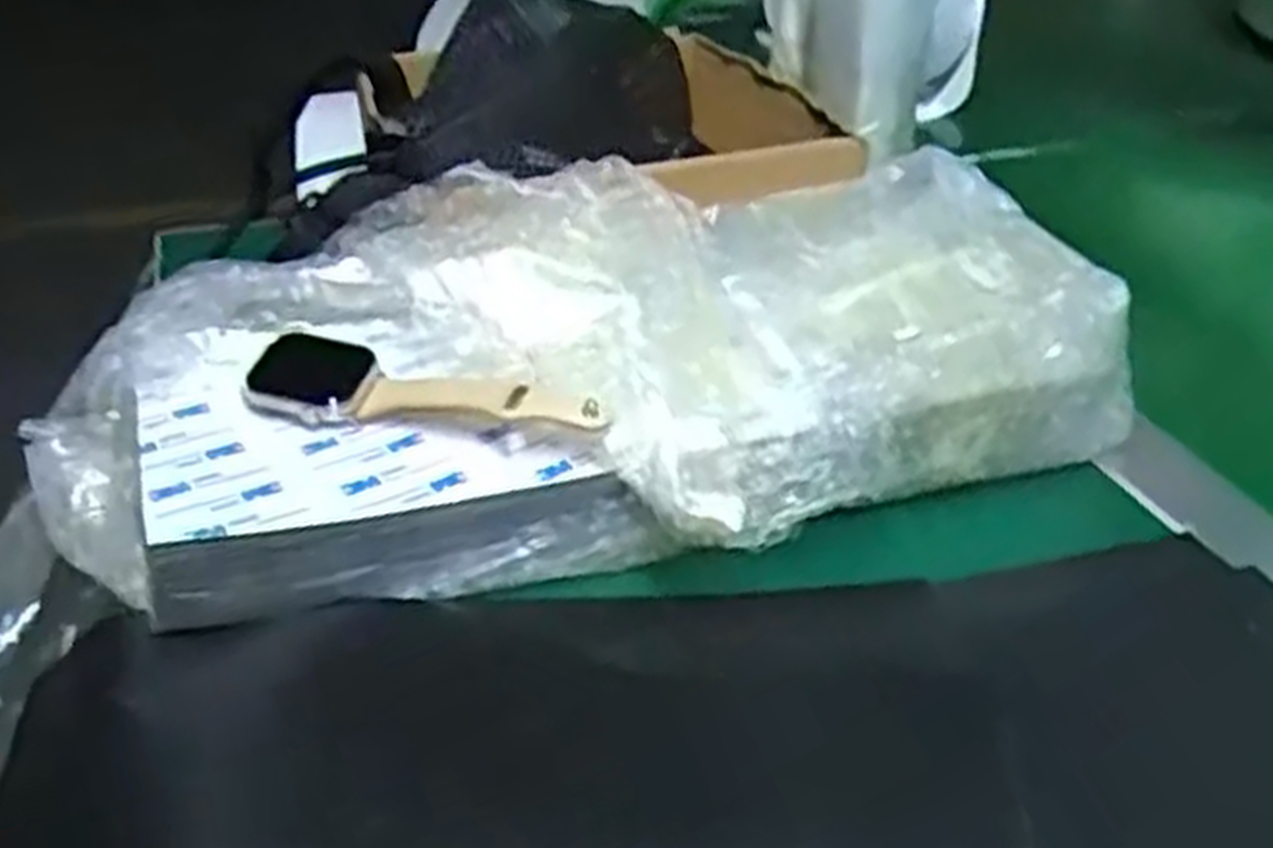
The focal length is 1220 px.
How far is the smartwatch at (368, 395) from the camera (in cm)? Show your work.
Edges: (258, 357), (596, 429)
Physical span ≈ 11.7 cm
Apparent span = √((596 − 258)² + (429 − 357)²) = 346 px
Distance from the camera = focal length × physical span / apparent span = 1220 × 11.7 / 346 = 41.3 cm
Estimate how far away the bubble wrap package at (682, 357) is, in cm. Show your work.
Edges: (27, 469), (1127, 286)
Physical span ≈ 39.9 cm
Apparent span = √((1127 − 27)² + (469 − 286)²) = 1115 px
Distance from the camera = focal length × physical span / apparent span = 1220 × 39.9 / 1115 = 43.7 cm
